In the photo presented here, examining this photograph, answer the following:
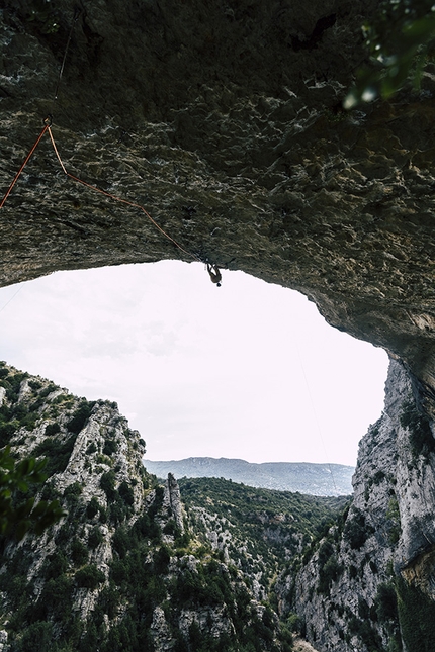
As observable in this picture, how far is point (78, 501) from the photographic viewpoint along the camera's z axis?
107 feet

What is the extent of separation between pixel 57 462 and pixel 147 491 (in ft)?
39.5

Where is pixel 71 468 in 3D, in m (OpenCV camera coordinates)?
(-15.85, 15.46, 35.34)

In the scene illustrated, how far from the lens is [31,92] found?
546 cm

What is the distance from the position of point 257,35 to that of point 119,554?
1542 inches

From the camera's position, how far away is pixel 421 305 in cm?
1162

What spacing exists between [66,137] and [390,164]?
20.9ft

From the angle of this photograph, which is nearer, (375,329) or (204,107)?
(204,107)

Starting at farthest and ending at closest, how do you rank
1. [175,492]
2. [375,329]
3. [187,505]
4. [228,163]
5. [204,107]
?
[187,505]
[175,492]
[375,329]
[228,163]
[204,107]

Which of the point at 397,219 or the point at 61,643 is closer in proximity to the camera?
the point at 397,219

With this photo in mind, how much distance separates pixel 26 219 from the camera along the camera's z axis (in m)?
8.58

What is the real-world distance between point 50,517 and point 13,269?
10420 mm

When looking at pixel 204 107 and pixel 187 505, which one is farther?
pixel 187 505

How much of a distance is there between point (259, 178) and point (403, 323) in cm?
1012

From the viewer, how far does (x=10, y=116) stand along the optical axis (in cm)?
578

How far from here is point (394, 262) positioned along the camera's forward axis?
9422 mm

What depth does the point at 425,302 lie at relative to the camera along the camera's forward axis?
445 inches

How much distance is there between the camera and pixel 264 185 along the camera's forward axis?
754cm

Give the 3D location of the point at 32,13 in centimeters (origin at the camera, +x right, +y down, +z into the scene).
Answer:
(-255, -431, 450)

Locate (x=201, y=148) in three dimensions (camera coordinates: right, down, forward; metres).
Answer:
(-0.32, -3.64, 6.67)

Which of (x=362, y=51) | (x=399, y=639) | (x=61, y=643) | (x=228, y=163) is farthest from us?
(x=399, y=639)

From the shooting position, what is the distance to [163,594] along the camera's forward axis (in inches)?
1139

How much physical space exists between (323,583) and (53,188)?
4812 cm
